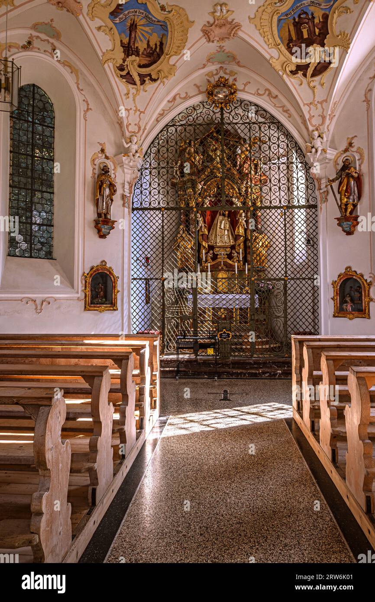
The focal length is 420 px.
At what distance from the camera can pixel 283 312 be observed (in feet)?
34.2

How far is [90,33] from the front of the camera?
8641 millimetres

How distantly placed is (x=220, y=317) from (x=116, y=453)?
704cm

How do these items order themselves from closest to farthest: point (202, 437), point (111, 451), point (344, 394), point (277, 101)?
point (111, 451)
point (344, 394)
point (202, 437)
point (277, 101)

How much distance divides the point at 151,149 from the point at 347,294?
5894 millimetres

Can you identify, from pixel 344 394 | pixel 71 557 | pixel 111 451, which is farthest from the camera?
pixel 344 394

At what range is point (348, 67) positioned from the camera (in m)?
8.91

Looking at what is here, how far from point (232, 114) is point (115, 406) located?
30.3ft

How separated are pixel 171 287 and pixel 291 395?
5.02 m

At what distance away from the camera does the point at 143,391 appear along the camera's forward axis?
15.4ft

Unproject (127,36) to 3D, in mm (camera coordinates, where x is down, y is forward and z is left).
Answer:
(-5561, 8914, 1262)

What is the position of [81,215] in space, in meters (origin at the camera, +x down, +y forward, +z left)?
(-1.92, 9.52, 2.39)

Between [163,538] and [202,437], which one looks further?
[202,437]

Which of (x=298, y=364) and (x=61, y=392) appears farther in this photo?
(x=298, y=364)

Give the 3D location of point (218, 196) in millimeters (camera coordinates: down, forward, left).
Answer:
(-2694, 10961, -790)

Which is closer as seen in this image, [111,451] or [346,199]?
[111,451]

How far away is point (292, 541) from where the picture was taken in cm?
253

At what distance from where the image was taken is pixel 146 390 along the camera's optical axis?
4.78 metres

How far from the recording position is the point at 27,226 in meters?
9.42

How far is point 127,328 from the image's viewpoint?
31.9ft

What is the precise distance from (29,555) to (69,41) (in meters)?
9.98

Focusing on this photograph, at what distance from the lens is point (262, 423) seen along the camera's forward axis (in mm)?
5184
